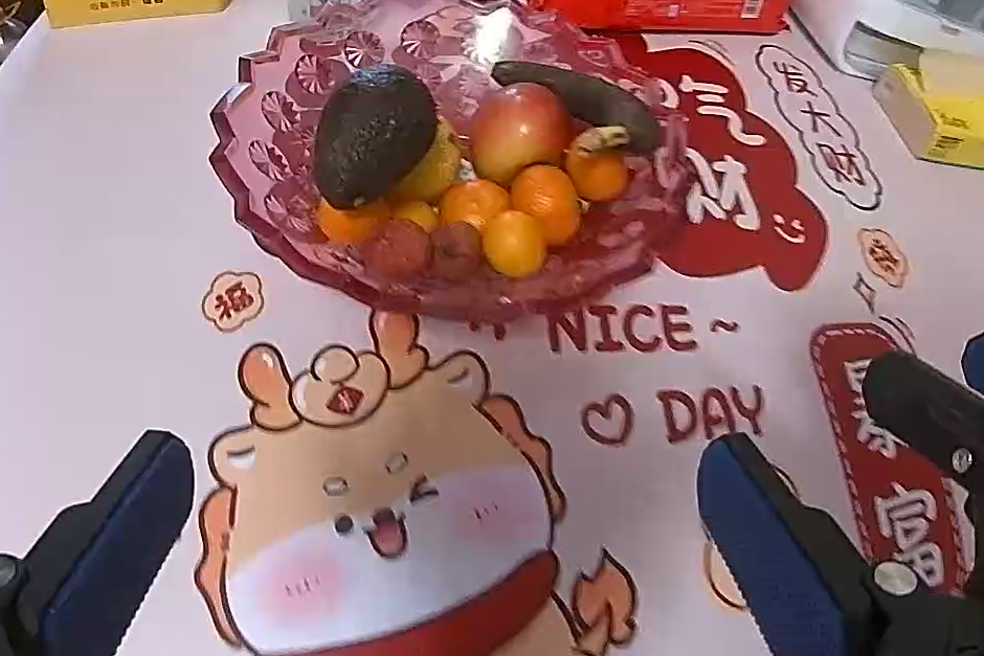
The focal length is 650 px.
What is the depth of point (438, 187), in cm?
36.1
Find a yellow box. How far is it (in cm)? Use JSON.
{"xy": [945, 113], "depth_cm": 47.1}
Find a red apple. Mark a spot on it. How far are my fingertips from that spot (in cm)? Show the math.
Where the fingertips would meet: pixel (436, 429), depth ≈ 13.1 cm
Red apple: pixel (521, 131), depth ≈ 36.6 cm
Ahead = object depth − fingertip depth = 36.6 − 13.1 = 23.5 cm
Right of the fingertips ≈ 4.9 cm
Down from the fingertips ≈ -11.0 cm
Straight-line distance = √(ahead² + right² + down²) = √(23.5² + 4.9² + (-11.0)²) = 26.4 cm
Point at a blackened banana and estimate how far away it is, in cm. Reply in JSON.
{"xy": [579, 94], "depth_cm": 38.2}
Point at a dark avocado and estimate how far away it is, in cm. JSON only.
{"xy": [375, 136], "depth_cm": 28.6}
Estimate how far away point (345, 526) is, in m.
0.282
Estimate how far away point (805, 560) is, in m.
0.074
